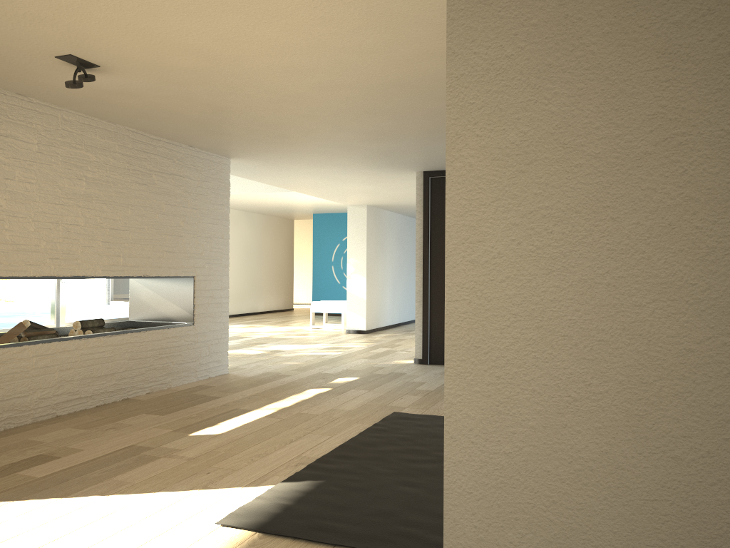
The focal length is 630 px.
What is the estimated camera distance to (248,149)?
533 cm

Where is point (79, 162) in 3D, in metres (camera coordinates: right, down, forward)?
(-1.87, -0.68, 4.13)

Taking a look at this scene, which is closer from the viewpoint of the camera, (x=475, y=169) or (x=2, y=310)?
(x=475, y=169)

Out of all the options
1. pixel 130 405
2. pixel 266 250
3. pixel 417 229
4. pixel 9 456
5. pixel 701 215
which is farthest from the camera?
pixel 266 250

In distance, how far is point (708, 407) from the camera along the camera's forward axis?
44.8 inches

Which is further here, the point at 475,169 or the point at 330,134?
the point at 330,134

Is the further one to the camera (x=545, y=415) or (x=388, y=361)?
(x=388, y=361)

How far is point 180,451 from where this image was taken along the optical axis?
323 centimetres

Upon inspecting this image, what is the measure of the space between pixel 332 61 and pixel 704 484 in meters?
2.53

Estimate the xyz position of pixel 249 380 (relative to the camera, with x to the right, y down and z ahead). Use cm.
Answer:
(-98, 97, 536)

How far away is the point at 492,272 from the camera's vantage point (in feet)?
4.22

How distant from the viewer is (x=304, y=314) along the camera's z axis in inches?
551

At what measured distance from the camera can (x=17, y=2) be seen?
8.02 ft

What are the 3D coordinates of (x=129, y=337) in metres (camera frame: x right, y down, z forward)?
(-1.70, 0.51, 4.56)

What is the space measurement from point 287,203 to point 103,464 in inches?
349

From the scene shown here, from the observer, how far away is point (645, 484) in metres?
1.18

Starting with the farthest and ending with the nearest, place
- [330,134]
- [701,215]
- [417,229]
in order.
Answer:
[417,229] > [330,134] > [701,215]

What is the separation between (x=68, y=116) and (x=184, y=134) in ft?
2.95

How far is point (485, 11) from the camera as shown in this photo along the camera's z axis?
51.1 inches

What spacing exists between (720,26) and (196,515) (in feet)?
7.38

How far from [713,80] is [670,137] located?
121 millimetres

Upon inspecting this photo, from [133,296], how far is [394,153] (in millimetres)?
2587

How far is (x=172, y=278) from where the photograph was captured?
17.6 ft
